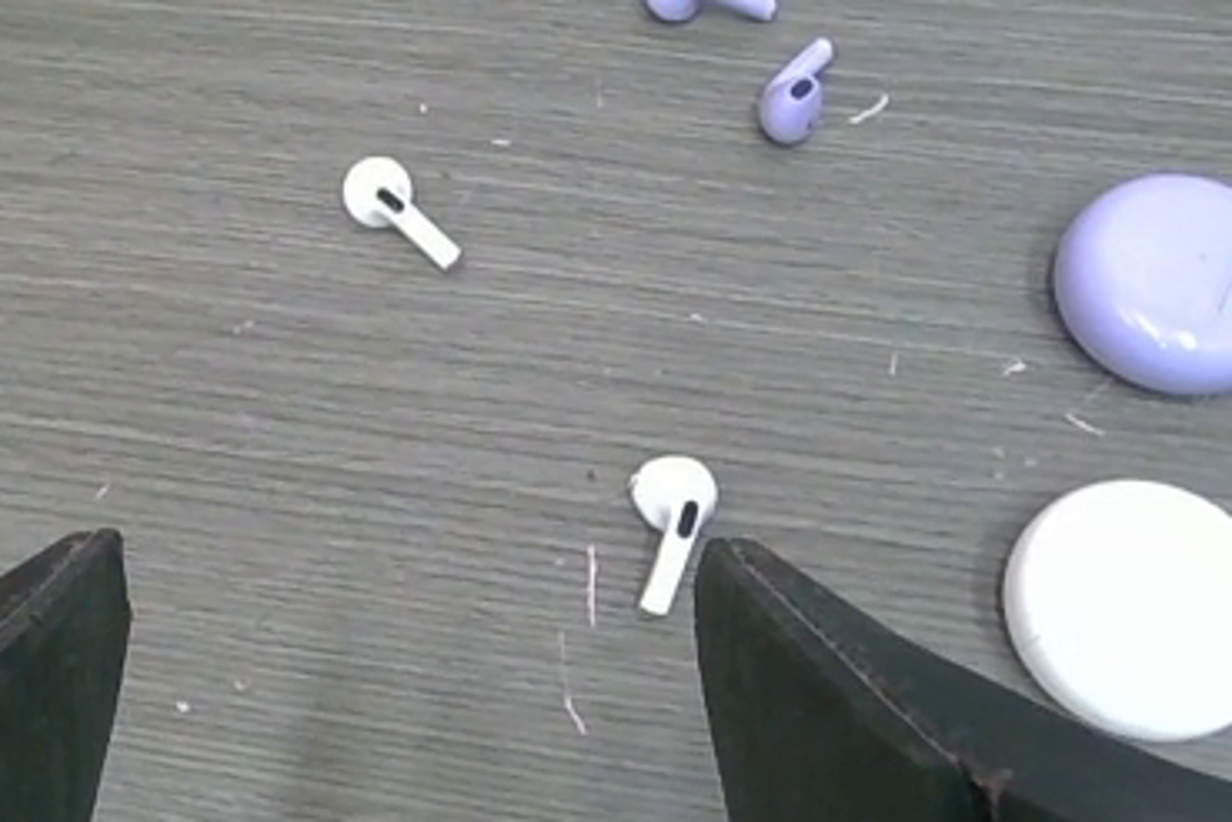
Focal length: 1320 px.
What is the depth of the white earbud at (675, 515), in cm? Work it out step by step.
True span ≈ 2.5 cm
Edges: (669, 456), (682, 579)
Span in pixels = √((682 - 669)² + (579 - 456)²) = 124 px
Distance from the camera = focal length · true span / span in pixels = 1320 · 2.5 / 124 = 26.6 cm
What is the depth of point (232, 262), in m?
0.304
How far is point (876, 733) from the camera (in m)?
0.090
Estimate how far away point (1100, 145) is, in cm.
30.3
